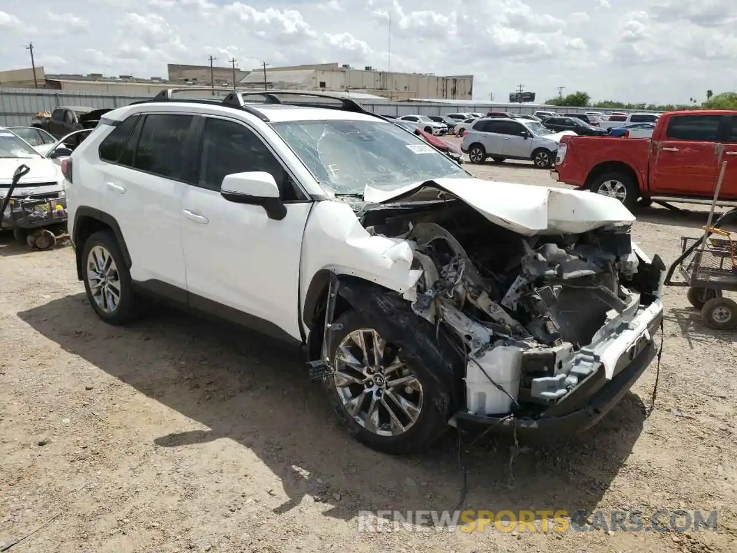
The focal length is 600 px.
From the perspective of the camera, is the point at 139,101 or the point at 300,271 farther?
the point at 139,101

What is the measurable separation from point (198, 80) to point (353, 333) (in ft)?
238

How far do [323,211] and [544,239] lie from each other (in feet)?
4.63

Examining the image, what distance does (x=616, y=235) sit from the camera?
4.07m

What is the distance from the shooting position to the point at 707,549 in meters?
2.79

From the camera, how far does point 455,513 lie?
302cm

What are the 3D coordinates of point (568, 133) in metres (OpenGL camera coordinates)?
(5.24, 3.75, -15.73)

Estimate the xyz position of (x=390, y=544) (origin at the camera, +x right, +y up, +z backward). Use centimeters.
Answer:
(10, -125, -281)

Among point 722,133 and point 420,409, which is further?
point 722,133

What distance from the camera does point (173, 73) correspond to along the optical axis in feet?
260

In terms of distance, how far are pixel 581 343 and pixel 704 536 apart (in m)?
1.10

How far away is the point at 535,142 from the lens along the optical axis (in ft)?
71.1

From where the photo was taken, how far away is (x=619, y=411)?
3998 millimetres

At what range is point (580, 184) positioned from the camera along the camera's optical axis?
11828 mm

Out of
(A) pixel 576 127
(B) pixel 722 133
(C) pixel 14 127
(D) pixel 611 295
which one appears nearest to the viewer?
(D) pixel 611 295

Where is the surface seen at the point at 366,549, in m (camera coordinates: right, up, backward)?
(-0.01, -1.26, -2.77)

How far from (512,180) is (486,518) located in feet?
50.3

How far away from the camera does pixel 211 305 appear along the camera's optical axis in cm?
427

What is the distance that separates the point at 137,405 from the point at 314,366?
1.45m

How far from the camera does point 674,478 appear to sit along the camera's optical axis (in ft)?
10.8

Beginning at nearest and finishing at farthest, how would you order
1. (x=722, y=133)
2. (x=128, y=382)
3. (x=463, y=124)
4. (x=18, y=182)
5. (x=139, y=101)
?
(x=128, y=382) → (x=139, y=101) → (x=18, y=182) → (x=722, y=133) → (x=463, y=124)

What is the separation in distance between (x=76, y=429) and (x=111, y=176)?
219 cm

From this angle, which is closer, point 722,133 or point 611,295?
point 611,295
